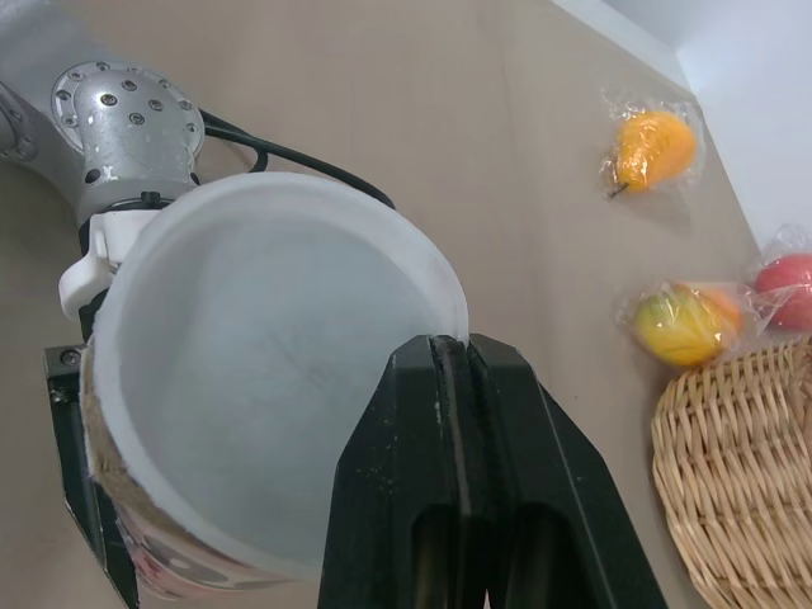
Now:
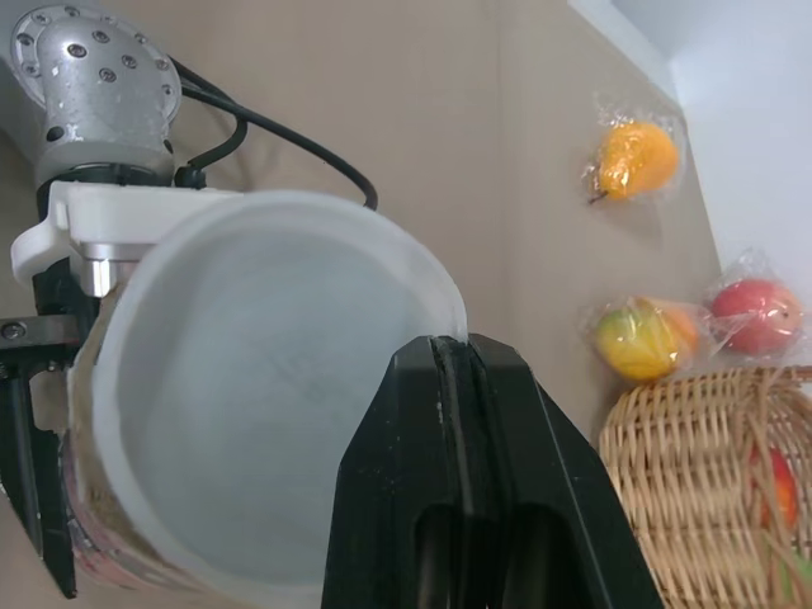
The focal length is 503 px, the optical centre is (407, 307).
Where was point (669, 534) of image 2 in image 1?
[738, 518]
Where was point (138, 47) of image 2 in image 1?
[163, 91]
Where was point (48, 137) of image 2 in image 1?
[87, 180]
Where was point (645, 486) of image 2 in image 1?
[705, 471]
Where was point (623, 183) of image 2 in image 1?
[643, 173]
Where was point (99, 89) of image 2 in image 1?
[130, 132]
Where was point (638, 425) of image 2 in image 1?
[690, 410]
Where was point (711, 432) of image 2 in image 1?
[768, 407]
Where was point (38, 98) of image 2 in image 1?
[77, 145]
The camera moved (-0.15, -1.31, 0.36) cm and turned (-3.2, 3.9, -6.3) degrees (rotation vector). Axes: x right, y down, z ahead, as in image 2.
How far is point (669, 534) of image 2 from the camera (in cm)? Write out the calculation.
In image 1: (738, 518)
Lens distortion: small
Corrected for the turn = (738, 518) rotated by (3.2, -3.9, 6.3) degrees = (663, 509)
Shift in y = 509 − 534 = -25 px
Pixels from centre = 509 − 307 = 202 px
Depth = (focal length × move down − pixels from centre × move ahead) / shift = (503 × (-1.31) − 202 × 0.36) / (-25) = (-658.93 − 72.72) / (-25) = -731.65 / (-25) = 29.3 cm
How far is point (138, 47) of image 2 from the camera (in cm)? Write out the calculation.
In image 1: (163, 91)
Lens distortion: small
Corrected for the turn = (163, 91) rotated by (3.2, -3.9, 6.3) degrees = (140, 19)
Shift in y = 19 − 47 = -28 px
Pixels from centre = 19 − 307 = -288 px
Depth = (focal length × move down − pixels from centre × move ahead) / shift = (503 × (-1.31) − (-288) × 0.36) / (-28) = (-658.93 − (-103.68)) / (-28) = -555.25 / (-28) = 19.8 cm
